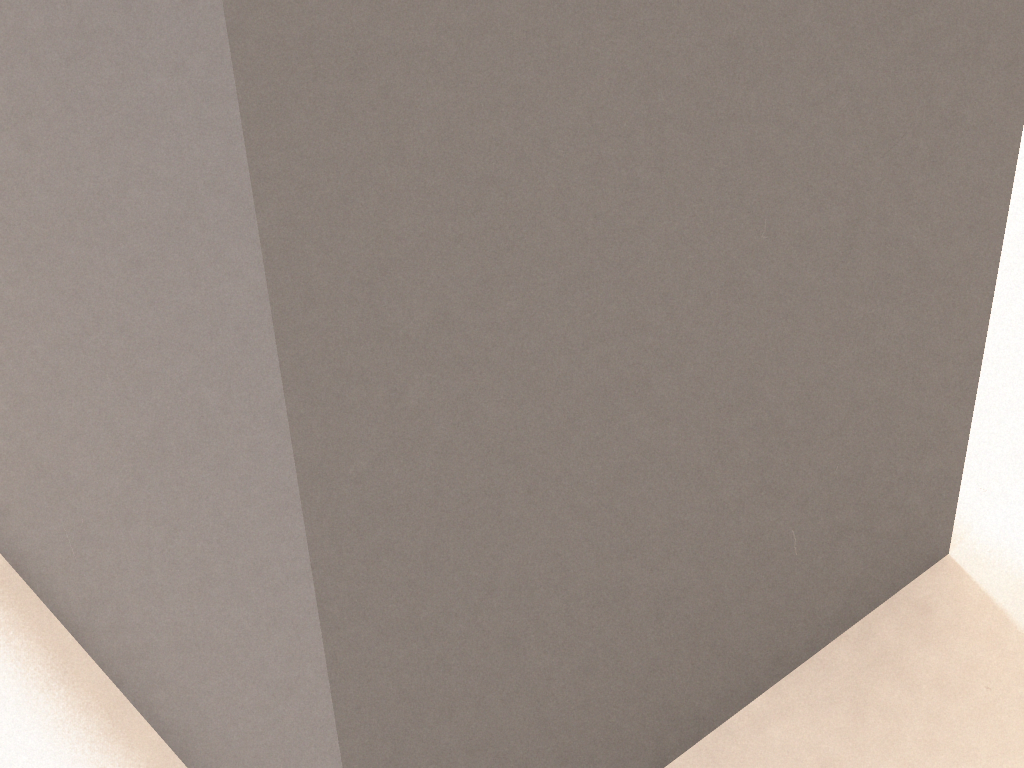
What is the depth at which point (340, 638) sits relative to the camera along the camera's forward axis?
25.7 centimetres

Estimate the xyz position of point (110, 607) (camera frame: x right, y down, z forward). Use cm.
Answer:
(-9.7, 5.4, 35.7)

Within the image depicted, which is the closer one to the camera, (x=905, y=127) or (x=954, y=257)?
(x=905, y=127)

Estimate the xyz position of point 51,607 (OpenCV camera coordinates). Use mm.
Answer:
(-127, 62, 407)

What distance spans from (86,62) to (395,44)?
0.179 ft

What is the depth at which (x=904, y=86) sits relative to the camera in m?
0.300

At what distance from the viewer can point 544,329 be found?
258 mm

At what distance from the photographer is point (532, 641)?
29.6 centimetres

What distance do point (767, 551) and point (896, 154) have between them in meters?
0.097

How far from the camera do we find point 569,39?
232mm

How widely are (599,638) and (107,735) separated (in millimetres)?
139

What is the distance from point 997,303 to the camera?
521 mm

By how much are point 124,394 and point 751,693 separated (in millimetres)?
178

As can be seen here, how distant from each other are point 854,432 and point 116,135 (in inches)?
7.52

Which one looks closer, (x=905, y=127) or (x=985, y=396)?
(x=905, y=127)

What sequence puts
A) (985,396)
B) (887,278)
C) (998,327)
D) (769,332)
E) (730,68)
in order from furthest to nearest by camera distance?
1. (998,327)
2. (985,396)
3. (887,278)
4. (769,332)
5. (730,68)

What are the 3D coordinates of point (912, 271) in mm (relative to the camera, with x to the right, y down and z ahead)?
(91, -26, 334)

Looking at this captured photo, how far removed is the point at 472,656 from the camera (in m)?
0.285

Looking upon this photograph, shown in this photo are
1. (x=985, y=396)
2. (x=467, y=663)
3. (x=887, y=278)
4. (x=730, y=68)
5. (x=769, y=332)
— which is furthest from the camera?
(x=985, y=396)

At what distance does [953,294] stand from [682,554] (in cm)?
9.5

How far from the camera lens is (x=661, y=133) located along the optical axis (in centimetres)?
25.6

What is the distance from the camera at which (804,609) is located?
14.58 inches
